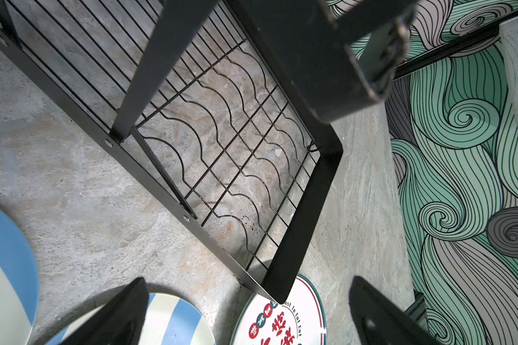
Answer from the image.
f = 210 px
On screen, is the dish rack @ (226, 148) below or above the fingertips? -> Above.
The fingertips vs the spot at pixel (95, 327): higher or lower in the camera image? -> Higher.
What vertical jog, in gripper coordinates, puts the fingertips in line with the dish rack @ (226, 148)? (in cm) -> Down: 2.7 cm.
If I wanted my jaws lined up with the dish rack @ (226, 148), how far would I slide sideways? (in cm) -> Left: 3.1 cm.
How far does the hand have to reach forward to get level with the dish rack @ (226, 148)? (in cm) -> Approx. 20.9 cm.
